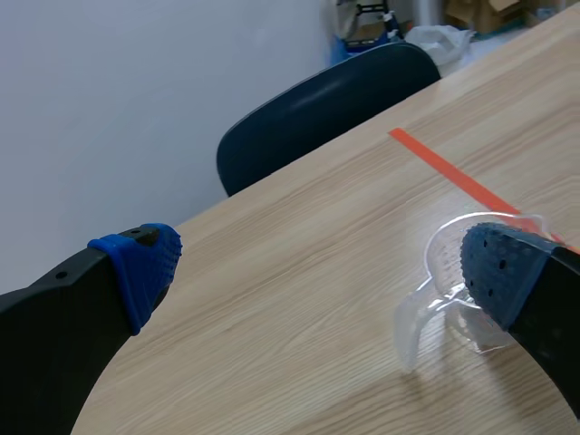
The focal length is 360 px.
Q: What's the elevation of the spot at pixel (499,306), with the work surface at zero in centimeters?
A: approximately 23.9 cm
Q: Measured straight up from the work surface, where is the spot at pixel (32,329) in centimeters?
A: approximately 29.9 cm
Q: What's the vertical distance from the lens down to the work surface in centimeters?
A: approximately 33.6 cm
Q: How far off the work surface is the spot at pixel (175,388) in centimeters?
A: approximately 0.0 cm
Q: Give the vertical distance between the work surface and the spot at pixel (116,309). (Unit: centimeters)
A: approximately 28.1 cm
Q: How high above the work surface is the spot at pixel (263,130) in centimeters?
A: approximately 5.0 cm
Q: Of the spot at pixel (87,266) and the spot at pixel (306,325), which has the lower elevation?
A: the spot at pixel (306,325)
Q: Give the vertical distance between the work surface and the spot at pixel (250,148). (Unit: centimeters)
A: approximately 3.9 cm
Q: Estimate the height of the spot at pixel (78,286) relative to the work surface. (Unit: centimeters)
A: approximately 29.5 cm
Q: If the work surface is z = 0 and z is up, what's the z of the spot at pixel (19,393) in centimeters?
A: approximately 29.3 cm
